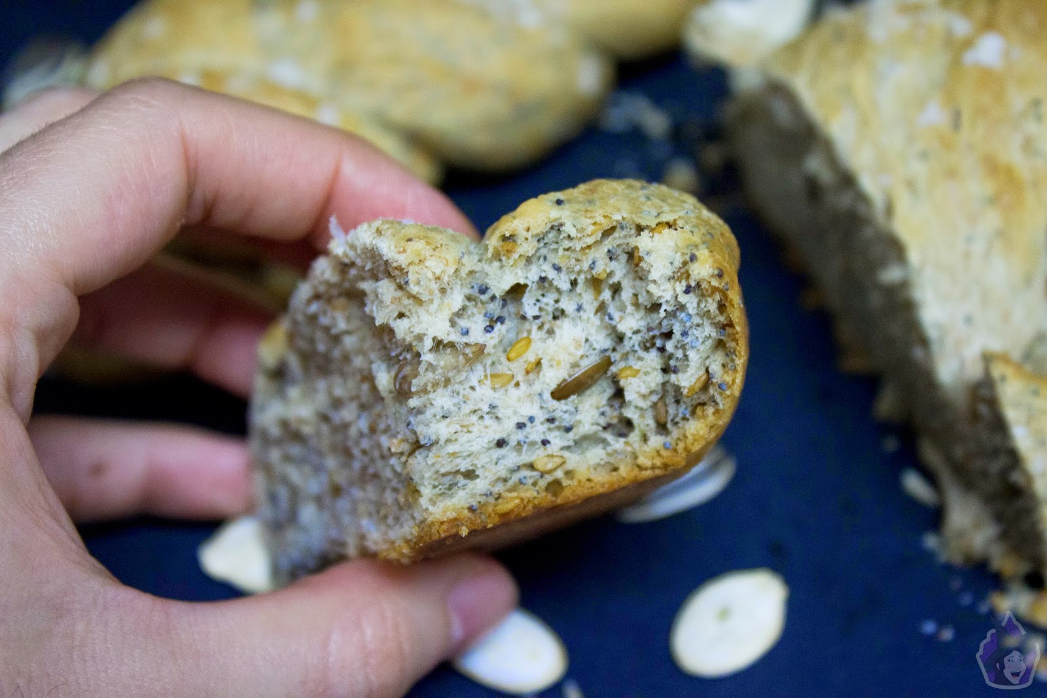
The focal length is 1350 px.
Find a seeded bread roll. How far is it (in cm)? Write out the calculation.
Pixel: (493, 373)
Edge pixels: (259, 469), (736, 277)
Span in the image = √((736 - 259)² + (469 - 277)²) = 514 px
Actual span ≈ 7.5 cm
Depth = focal length × actual span / span in the image = 1350 × 7.5 / 514 = 19.7 cm
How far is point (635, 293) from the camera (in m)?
0.195
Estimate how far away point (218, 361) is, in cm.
27.6
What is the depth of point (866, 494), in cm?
27.5
